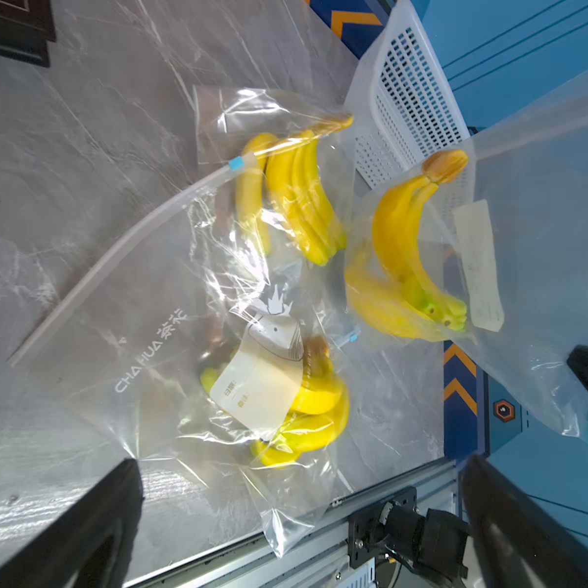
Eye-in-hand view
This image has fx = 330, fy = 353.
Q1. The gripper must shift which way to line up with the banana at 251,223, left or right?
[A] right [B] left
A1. B

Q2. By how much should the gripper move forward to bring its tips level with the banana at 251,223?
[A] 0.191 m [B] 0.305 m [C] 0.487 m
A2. B

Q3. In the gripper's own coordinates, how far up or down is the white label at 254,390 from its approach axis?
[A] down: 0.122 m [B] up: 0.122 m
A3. A

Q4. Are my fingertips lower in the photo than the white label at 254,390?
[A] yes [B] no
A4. A

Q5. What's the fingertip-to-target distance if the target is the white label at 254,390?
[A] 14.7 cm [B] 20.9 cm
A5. B

